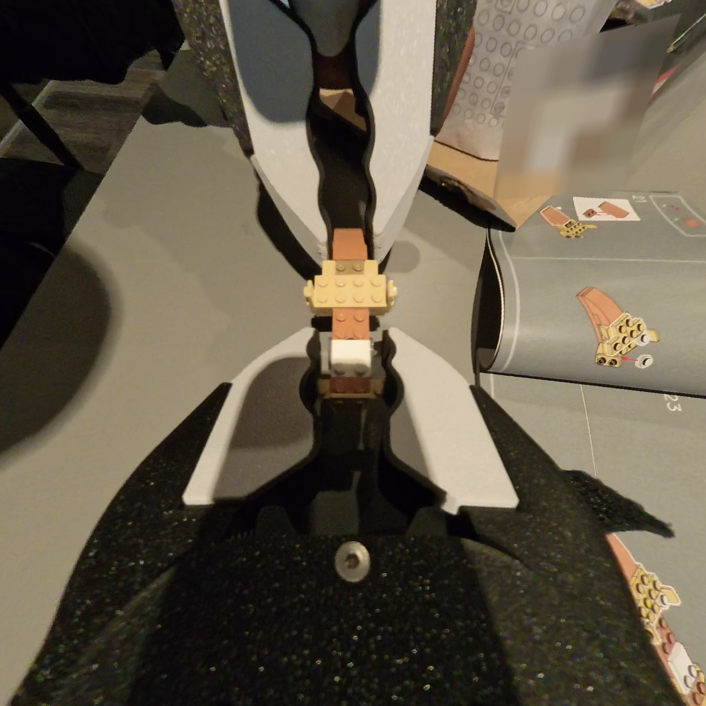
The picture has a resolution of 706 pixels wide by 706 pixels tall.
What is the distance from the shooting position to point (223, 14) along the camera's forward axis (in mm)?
93

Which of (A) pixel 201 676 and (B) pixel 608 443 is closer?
(A) pixel 201 676

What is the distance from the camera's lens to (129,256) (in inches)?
7.61

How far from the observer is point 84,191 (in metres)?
0.303

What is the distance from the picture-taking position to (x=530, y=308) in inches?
5.57

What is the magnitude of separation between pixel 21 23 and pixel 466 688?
35.4 cm

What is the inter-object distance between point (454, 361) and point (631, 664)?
13.3 cm

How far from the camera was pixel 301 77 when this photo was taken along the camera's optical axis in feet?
0.336

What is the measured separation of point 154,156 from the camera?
22.8cm

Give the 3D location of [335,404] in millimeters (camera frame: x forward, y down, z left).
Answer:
(158, 27, 9)

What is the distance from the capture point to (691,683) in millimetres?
116

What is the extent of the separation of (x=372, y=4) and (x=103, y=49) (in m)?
0.221

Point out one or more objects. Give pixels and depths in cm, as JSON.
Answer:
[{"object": "white brick", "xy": [350, 352], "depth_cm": 12.4}, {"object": "open instruction booklet", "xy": [599, 305], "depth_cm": 13.9}, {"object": "tan studded plate", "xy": [350, 292], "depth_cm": 13.0}]

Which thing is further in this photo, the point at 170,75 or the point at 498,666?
the point at 170,75

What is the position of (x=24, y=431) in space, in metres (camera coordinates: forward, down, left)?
(0.152, 0.040, 0.166)

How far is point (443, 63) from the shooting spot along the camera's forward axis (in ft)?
0.338

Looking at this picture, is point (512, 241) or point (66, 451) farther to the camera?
point (512, 241)

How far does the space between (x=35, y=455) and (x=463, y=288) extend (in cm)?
24.5
